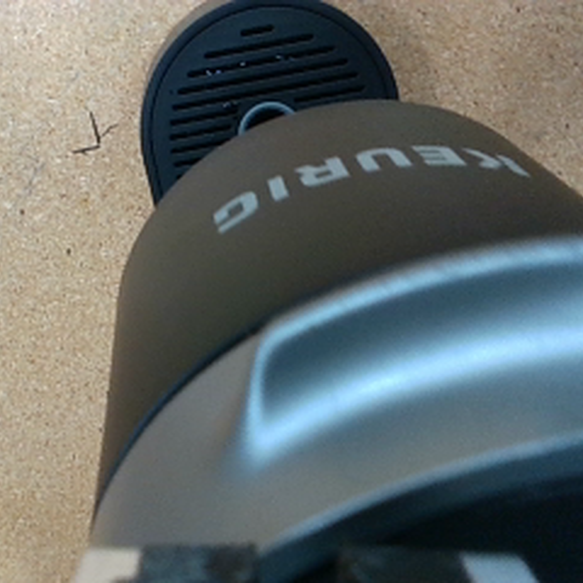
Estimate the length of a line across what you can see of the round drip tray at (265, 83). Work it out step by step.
Physical size ≈ 10.3 cm
Edges: (141, 121), (359, 26)
Size in the image = sqrt((359 - 141)^2 + (121 - 26)^2) = 238 px
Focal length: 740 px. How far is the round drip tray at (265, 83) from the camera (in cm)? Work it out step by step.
Distance = focal length * physical size / size in the image = 740 * 10.3 / 238 = 32.0 cm
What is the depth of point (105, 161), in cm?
37.2
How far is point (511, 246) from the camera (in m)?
0.104
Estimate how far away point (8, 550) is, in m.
0.496
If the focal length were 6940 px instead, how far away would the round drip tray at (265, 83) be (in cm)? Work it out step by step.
Distance = focal length * physical size / size in the image = 6940 * 10.3 / 238 = 300.3 cm
